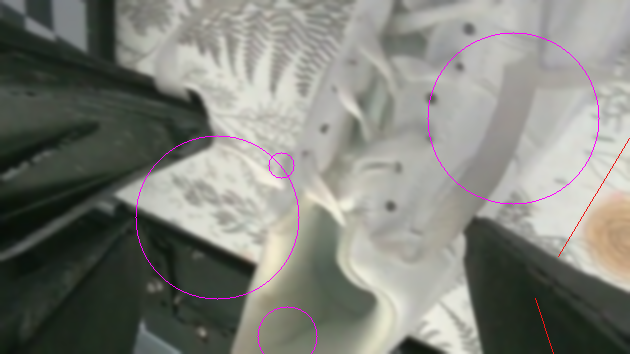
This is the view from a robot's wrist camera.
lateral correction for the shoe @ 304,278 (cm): left 0.1
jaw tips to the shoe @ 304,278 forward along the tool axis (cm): 5.3
